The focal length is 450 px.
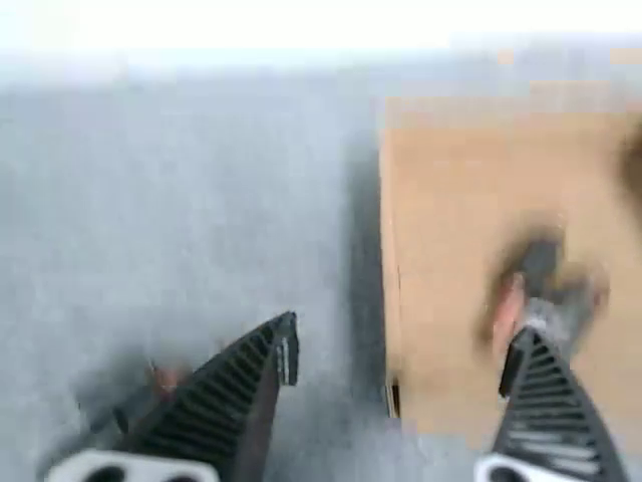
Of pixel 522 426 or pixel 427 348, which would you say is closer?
pixel 522 426

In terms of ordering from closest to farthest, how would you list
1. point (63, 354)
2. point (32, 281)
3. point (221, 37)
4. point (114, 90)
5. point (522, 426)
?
point (522, 426), point (63, 354), point (32, 281), point (114, 90), point (221, 37)

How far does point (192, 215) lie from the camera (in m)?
0.275

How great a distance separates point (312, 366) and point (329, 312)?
1.11 inches

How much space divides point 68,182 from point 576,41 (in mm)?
385

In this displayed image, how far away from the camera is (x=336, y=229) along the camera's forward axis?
0.838 feet

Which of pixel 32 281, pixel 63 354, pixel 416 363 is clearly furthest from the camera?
pixel 32 281

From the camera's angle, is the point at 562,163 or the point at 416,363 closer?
the point at 416,363

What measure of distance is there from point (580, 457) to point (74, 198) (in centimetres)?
31.4

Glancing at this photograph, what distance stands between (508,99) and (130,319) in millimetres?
235

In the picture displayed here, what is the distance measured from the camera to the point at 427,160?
281mm

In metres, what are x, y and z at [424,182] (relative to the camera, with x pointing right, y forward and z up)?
(0.055, 0.270, 0.035)

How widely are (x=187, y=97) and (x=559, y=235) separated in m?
0.287

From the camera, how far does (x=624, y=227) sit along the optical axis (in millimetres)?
231

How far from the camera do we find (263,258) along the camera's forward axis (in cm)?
24.8

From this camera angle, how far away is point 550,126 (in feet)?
0.856

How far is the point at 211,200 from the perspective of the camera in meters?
0.282

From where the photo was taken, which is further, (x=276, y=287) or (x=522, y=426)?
(x=276, y=287)

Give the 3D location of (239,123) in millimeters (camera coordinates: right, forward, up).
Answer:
(-68, 331, 86)

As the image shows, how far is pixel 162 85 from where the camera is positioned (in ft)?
1.236

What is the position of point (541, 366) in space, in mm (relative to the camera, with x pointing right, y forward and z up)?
(46, 101, -28)

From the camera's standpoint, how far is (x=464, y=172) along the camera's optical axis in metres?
0.271

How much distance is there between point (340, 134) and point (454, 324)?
0.524 ft
